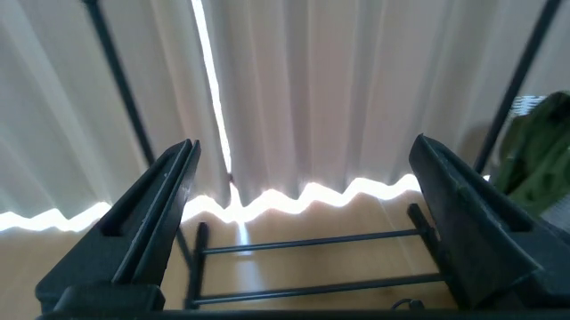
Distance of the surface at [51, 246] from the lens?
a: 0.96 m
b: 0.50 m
a: 0.96 m
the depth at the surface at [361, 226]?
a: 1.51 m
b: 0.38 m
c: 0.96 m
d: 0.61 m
c: 0.96 m
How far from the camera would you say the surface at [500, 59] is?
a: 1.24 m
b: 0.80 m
b: 0.80 m
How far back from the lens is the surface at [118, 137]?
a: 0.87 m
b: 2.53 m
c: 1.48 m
a: 0.87 m
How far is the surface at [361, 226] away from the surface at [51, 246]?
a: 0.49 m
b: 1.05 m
b: 1.05 m
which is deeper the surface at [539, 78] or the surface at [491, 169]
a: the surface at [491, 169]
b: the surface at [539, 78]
b: the surface at [539, 78]
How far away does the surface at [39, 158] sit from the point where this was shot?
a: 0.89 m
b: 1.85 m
a: 0.89 m
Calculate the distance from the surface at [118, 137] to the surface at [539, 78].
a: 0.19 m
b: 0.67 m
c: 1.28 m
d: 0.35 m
c: 1.28 m
